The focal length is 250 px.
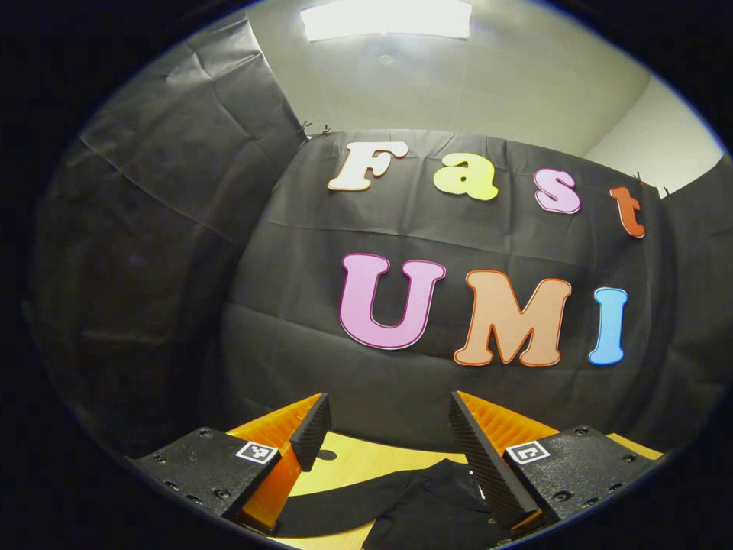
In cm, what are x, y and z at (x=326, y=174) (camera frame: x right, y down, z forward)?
(-16.4, -43.9, 85.4)

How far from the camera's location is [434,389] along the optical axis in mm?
589

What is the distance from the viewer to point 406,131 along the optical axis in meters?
0.824

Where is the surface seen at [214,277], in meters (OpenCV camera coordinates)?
(-0.516, 0.008, 0.699)

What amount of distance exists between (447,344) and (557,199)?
68.1cm

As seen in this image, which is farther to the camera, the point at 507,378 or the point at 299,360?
the point at 299,360

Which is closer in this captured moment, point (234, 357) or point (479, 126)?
point (234, 357)

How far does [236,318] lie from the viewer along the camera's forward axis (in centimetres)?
77.2

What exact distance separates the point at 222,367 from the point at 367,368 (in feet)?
1.852

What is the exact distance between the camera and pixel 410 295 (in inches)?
26.37

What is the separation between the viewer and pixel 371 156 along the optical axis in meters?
0.822

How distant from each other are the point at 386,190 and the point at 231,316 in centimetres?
74.8

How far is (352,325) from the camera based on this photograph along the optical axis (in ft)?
2.267

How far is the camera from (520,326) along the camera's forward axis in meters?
0.572

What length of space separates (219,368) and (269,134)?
103.1 centimetres

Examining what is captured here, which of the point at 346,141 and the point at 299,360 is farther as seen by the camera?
the point at 346,141

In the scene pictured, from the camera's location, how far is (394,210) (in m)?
0.746

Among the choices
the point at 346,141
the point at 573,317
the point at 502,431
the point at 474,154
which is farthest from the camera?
the point at 346,141

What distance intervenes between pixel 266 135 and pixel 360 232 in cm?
59.2

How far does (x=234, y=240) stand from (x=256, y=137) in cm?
44.0

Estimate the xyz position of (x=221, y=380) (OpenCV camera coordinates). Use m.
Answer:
(-0.570, 0.445, 0.720)

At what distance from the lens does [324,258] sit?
0.766 metres

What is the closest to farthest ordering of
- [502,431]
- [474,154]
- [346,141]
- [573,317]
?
1. [502,431]
2. [573,317]
3. [474,154]
4. [346,141]
